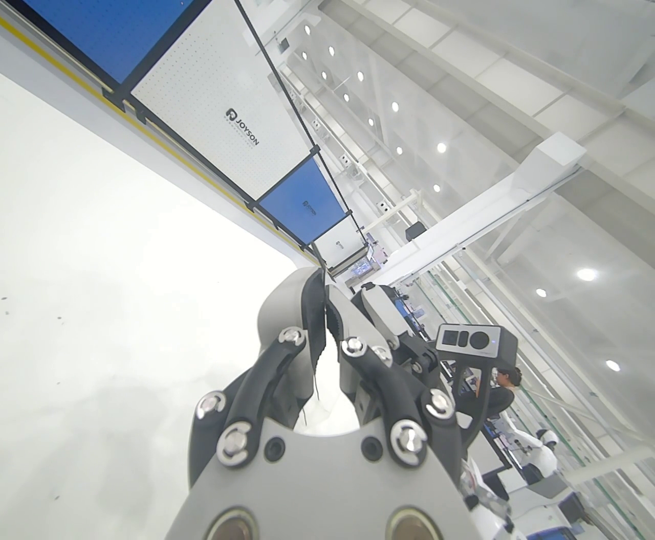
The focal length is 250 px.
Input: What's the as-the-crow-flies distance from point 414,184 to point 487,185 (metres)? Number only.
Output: 1.84
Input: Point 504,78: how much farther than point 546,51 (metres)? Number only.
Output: 0.61
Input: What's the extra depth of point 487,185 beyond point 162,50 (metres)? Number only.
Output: 2.28
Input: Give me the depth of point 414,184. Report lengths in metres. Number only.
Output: 5.34
